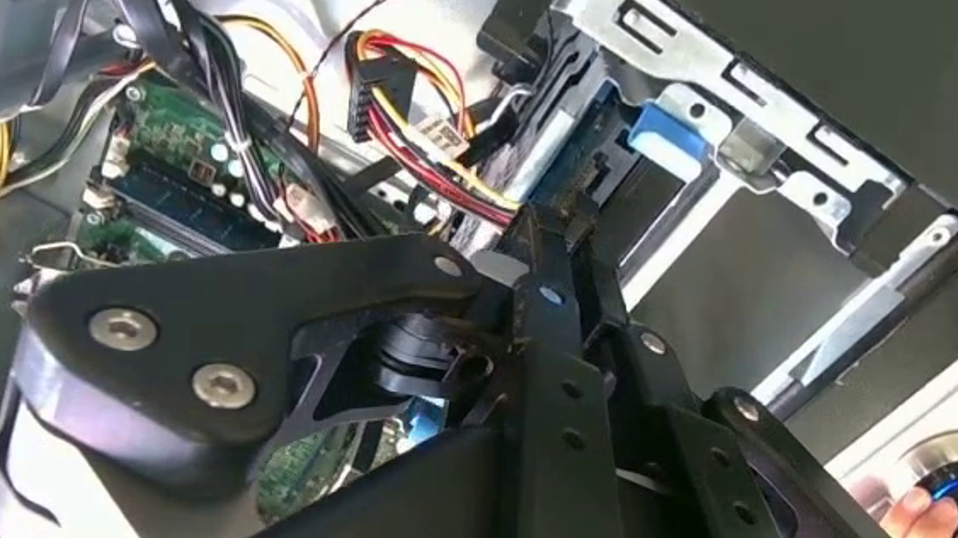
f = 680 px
Input: Please estimate the real-world length of the blue-framed disk at (674, 130), taking its longest visible dimension. Measure in centimetres.
Output: 1.8 cm.
Input: Not the length, the width: how wide is the blue-framed disk at (674, 130)?
A. 2.2 cm
B. 1.0 cm
Output: B.
Input: How far from the camera would you say the blue-framed disk at (674, 130) is?
A. 30.7 cm
B. 64.4 cm
C. 7.0 cm
D. 14.7 cm
Output: D.
